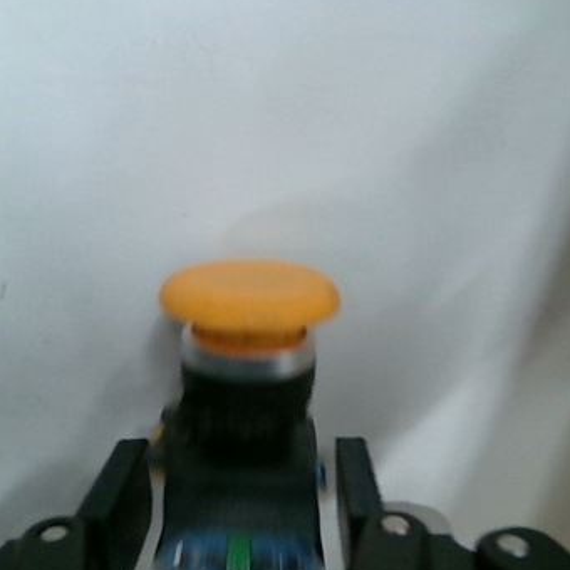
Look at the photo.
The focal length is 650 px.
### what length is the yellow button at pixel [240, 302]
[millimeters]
Approximately 40 millimeters.

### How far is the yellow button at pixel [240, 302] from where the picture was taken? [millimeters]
That's 139 millimeters.

